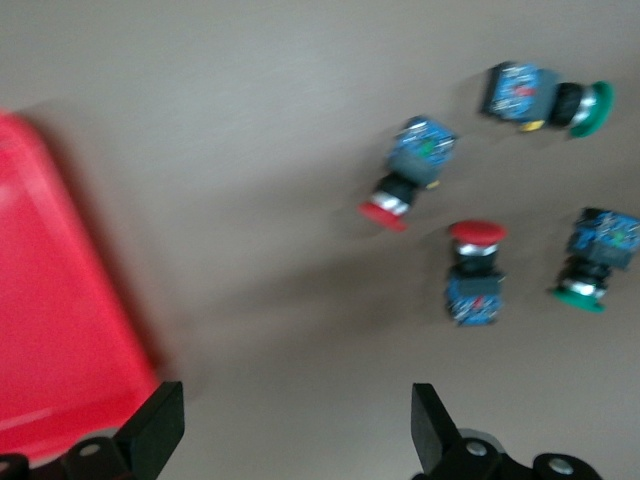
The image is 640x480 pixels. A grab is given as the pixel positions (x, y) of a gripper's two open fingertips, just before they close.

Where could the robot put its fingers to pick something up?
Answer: [[371, 152], [435, 191]]

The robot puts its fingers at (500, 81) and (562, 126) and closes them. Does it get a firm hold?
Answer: No

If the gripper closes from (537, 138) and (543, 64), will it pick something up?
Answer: Yes

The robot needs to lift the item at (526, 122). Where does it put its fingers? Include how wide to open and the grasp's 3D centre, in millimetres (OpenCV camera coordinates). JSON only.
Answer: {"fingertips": [[519, 145], [545, 60]], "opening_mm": 61, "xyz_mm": [154, -103, 283]}

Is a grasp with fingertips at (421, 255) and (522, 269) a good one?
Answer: Yes

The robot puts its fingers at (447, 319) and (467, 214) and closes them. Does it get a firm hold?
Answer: Yes

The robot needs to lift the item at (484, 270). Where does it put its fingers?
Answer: [[434, 270], [506, 267]]

